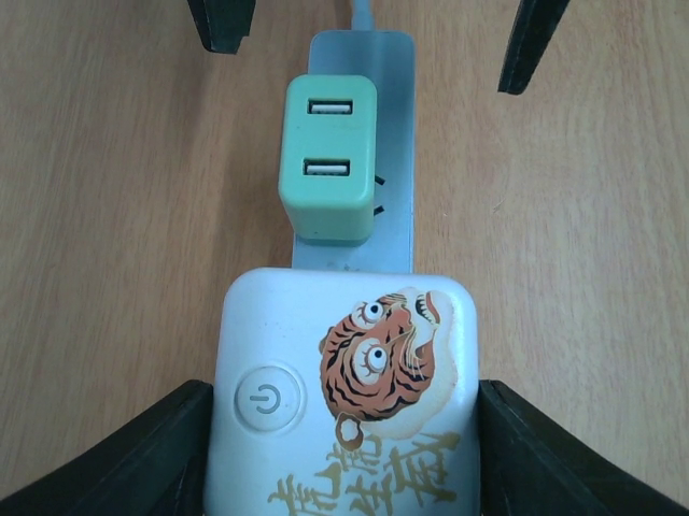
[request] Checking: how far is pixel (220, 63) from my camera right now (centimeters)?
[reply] around 20.6cm
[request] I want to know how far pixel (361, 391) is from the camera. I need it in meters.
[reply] around 0.087m
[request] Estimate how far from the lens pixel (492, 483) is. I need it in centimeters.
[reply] around 8.6cm
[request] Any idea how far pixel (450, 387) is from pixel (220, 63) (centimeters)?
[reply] around 18.9cm
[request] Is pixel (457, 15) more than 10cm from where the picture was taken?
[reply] yes
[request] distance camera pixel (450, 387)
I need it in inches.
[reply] around 3.4in
